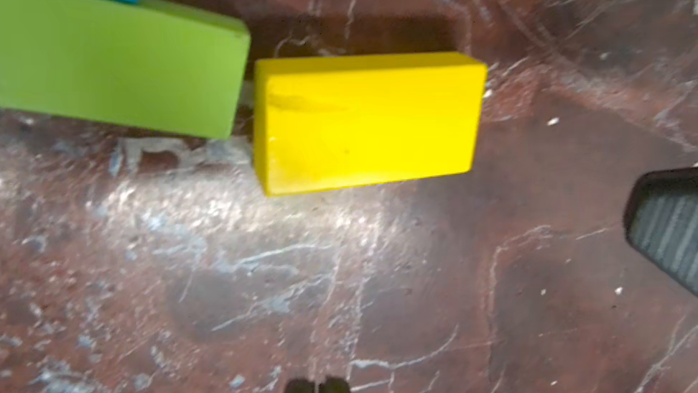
I'm about to grab the yellow block located at x=356, y=121. How wide is it?
1) 2 centimeters
2) 3 centimeters
Answer: 2
Which is nearer to us in this shot, the yellow block located at x=356, y=121 or the green block located at x=79, y=55?
1) the green block
2) the yellow block
Answer: 1
